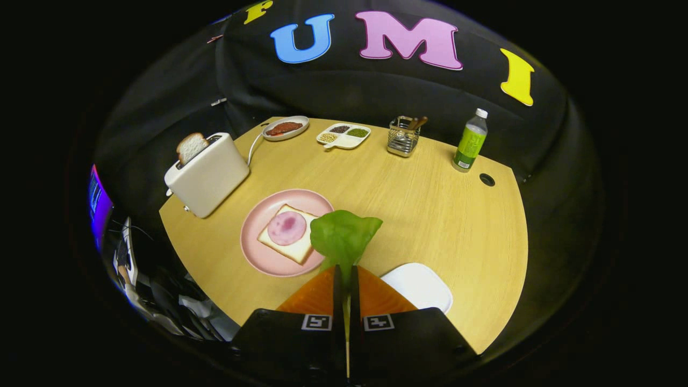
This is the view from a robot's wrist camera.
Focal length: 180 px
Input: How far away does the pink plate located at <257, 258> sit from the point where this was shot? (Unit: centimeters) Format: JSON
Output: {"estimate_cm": 28.2}
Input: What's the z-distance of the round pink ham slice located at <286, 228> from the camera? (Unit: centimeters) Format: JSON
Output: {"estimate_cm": 30.4}
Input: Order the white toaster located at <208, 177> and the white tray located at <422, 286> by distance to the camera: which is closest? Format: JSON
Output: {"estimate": "white tray"}
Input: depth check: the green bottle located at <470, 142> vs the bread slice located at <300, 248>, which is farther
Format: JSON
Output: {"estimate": "green bottle"}
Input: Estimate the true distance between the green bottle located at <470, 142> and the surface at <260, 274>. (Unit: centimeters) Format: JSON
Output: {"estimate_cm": 57.9}
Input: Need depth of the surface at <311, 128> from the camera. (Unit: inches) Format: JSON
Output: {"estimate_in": 25.5}
